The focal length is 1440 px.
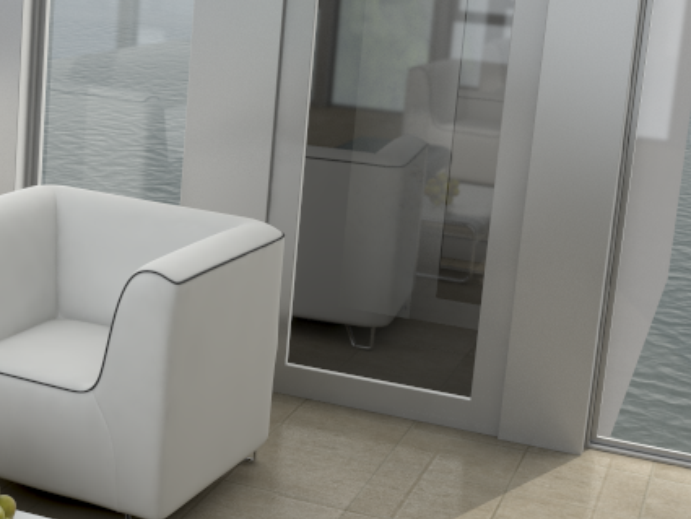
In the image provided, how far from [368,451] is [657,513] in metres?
0.82

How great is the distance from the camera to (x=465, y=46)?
4353mm

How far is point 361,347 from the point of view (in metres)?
4.64

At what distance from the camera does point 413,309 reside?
180 inches

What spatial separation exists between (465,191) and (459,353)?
51cm

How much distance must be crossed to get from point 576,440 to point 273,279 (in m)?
1.16

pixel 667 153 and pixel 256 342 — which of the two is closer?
pixel 256 342

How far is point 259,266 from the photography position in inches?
149

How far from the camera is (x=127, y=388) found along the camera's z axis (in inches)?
135

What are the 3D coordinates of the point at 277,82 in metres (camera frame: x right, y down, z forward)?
(-0.21, -0.56, 4.51)

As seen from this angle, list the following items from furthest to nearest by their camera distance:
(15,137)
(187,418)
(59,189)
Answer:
(15,137) > (59,189) > (187,418)

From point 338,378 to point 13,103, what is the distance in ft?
4.68

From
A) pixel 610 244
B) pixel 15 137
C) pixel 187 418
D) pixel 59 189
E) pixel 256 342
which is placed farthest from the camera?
pixel 15 137

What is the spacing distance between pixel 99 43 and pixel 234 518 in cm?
181

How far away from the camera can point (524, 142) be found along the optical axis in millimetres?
4353

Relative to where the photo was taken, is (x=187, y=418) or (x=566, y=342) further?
(x=566, y=342)

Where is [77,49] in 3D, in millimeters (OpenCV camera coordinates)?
(-907, -711, 4802)

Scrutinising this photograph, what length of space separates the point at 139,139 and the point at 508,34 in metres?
1.29

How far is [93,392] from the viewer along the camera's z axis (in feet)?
11.4

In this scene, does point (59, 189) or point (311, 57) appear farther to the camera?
point (311, 57)

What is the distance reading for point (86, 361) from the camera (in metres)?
3.64

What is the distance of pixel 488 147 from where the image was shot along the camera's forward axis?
4.40 m

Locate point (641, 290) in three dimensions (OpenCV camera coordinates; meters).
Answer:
(0.87, 0.09, 4.45)
